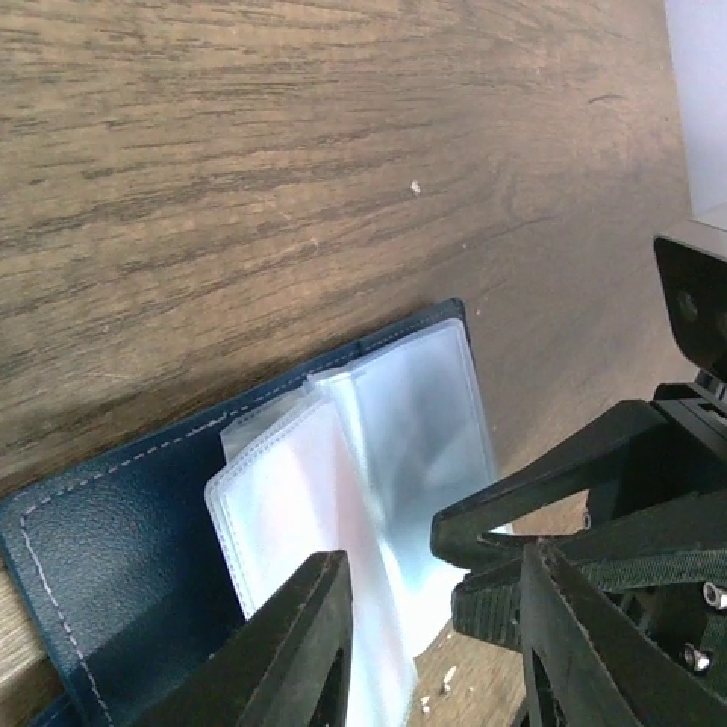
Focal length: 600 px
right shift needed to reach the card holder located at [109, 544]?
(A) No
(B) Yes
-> A
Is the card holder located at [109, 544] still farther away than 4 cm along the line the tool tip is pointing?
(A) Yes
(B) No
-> B
